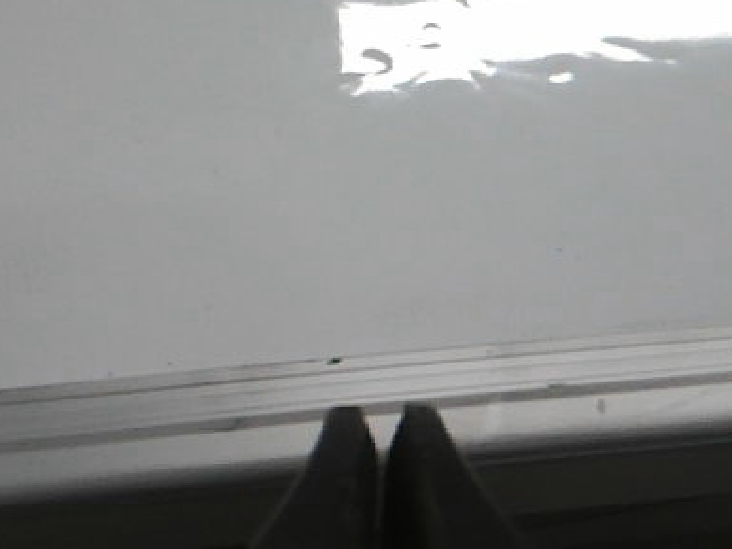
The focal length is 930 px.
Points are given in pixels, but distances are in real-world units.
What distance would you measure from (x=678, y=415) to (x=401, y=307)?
5.3cm

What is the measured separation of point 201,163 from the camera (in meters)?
0.178

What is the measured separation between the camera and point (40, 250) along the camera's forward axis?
6.77 inches

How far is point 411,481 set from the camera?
0.308ft

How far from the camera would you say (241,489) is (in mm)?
160

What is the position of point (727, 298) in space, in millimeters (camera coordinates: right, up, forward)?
(70, -4, 180)

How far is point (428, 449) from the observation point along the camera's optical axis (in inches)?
3.93

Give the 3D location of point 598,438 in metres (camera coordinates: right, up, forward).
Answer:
(0.041, -0.028, 0.165)

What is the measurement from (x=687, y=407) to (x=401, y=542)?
9.4cm

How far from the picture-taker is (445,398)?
0.168 metres

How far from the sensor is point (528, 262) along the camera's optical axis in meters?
0.179

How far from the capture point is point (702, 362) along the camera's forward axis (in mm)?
173

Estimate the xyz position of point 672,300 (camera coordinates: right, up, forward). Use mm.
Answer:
(59, -5, 179)

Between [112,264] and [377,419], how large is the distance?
83 mm

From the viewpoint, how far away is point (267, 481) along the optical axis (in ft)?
0.527
